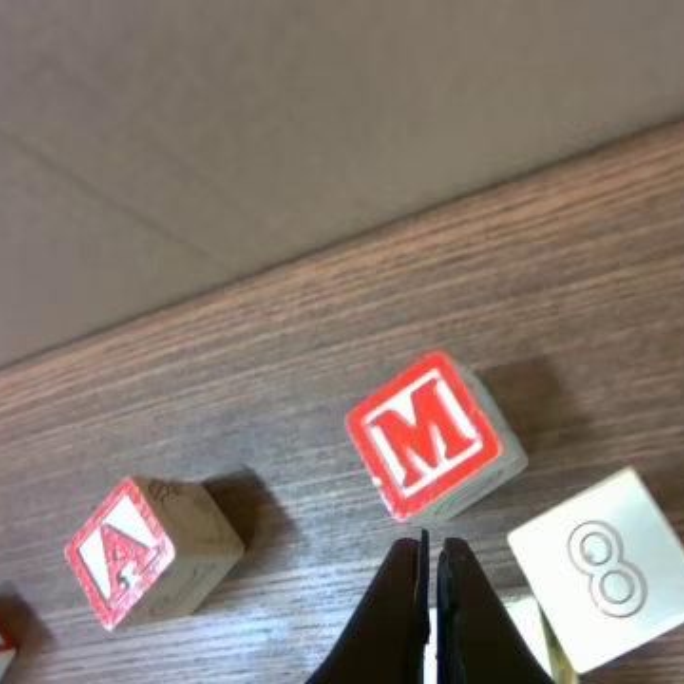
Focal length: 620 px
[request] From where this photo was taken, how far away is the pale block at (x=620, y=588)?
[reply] 12.0 centimeters
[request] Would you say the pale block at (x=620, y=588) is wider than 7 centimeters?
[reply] no
